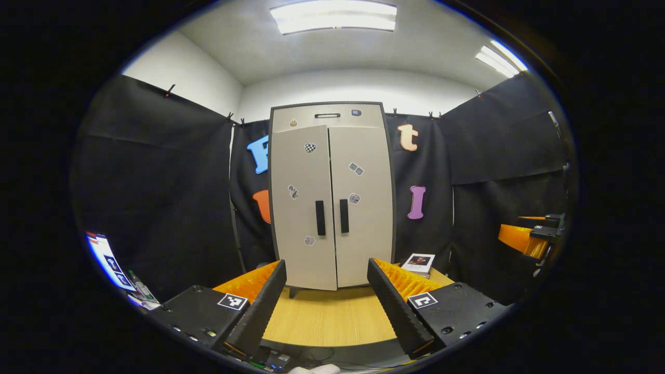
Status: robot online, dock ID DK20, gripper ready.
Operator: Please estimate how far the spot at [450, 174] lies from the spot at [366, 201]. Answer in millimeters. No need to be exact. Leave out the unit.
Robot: 1042
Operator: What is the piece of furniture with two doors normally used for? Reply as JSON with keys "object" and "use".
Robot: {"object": "cabinet", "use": "storing things"}
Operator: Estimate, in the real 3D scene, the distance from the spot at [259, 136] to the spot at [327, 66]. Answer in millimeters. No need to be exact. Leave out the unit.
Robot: 1574
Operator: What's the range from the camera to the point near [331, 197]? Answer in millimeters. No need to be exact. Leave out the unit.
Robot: 578
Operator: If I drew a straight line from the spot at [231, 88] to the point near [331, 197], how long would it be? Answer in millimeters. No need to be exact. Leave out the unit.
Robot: 2151
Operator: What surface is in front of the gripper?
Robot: It is a light yellowish wood-look surface.
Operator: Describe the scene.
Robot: A pale two-door cabinet with dark handles and small stickers stands on a wood-look surface, with black fabric hung around it. Colourful letters are on the fabric on both sides of the cabinet. Two gripper fingers with orange inner parts reach in from the bottom, and ceiling lights shine above.
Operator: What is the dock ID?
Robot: The dock ID is DK20.
